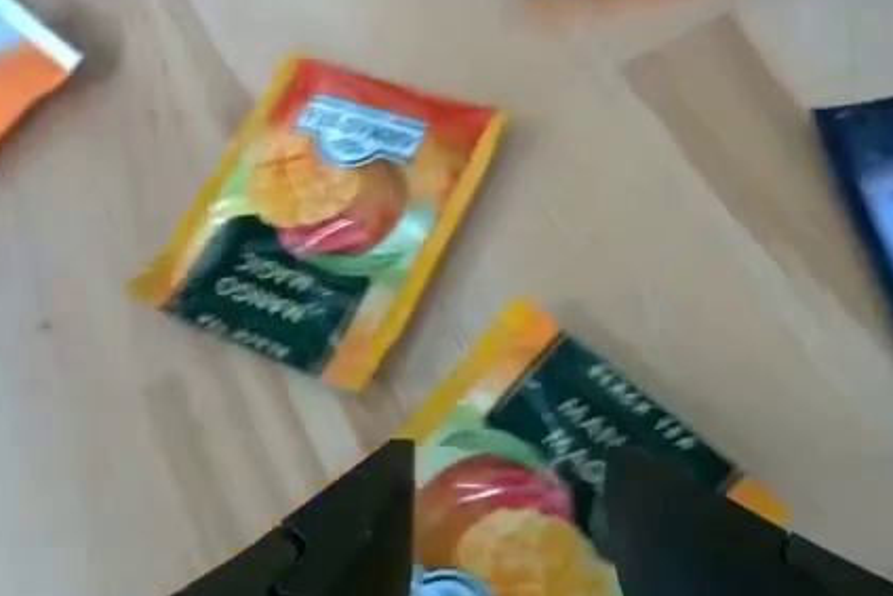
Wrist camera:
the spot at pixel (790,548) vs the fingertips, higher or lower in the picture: Lower.
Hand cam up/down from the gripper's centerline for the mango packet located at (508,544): Down.
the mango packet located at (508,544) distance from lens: 12.8 cm.
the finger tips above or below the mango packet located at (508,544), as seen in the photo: Above.
